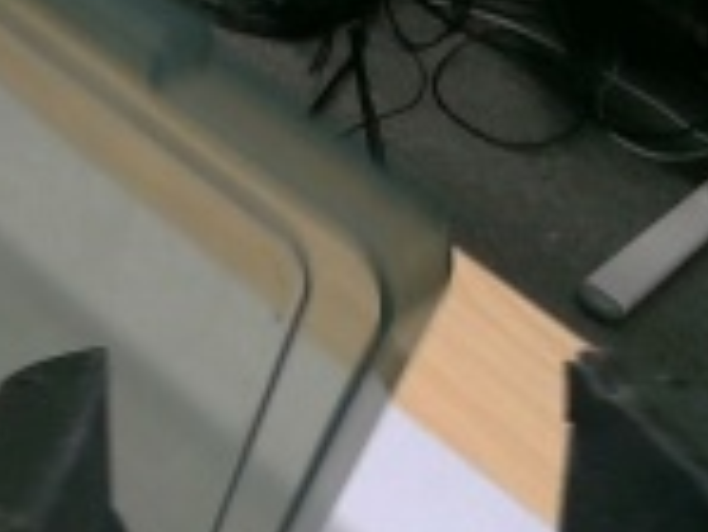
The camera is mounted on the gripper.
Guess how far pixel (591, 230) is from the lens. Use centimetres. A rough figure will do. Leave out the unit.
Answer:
151
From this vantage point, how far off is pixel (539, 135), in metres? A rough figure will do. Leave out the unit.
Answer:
1.64
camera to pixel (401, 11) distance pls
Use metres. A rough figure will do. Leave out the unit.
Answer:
1.79
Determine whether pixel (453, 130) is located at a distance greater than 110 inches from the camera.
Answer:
no
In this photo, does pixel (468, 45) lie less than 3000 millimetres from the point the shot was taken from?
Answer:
yes
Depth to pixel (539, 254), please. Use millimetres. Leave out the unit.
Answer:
1439
